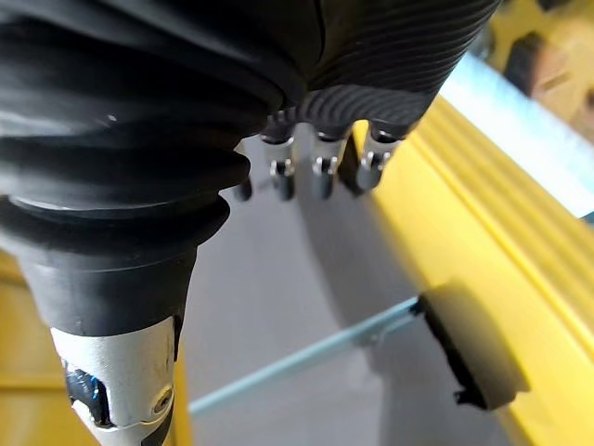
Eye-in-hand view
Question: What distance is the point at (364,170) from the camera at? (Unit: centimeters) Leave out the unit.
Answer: 17.3

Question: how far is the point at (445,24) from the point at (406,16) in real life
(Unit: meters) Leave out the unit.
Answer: 0.013

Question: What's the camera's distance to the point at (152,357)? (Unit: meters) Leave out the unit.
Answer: 0.075

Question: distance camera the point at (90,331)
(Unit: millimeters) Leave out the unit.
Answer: 65

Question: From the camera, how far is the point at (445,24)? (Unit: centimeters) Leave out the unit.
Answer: 7.3

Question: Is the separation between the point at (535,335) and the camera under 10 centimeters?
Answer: No

